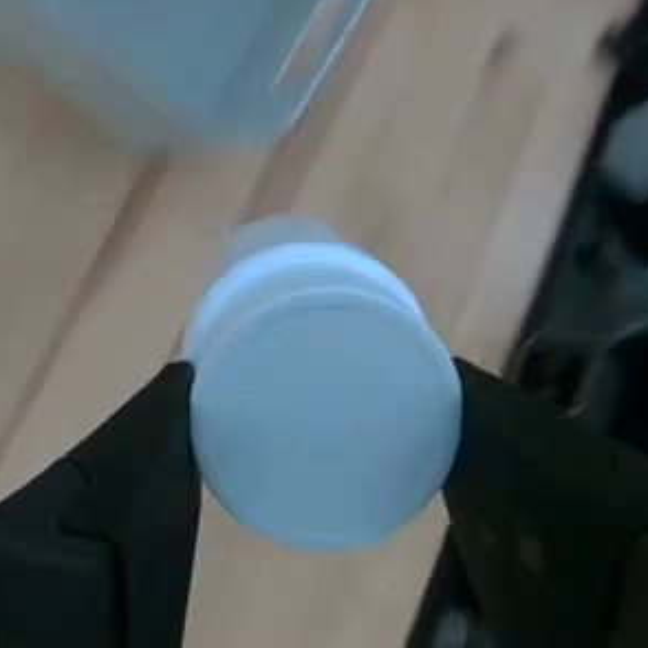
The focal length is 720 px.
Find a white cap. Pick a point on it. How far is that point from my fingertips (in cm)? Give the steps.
Where the fingertips would meet: pixel (310, 383), depth ≈ 11.0 cm
White cap: pixel (329, 397), depth ≈ 9.1 cm
Ahead = object depth - fingertip depth = 9.1 - 11.0 = -1.9 cm
Right of the fingertips ≈ 0.1 cm
Down from the fingertips ≈ -0.1 cm
Total distance = √(ahead² + right² + down²) = √((-1.9)² + 0.1² + (-0.1)²) = 1.9 cm
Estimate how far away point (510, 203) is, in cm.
40.8
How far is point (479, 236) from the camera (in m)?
0.394
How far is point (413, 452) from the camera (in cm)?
9.3
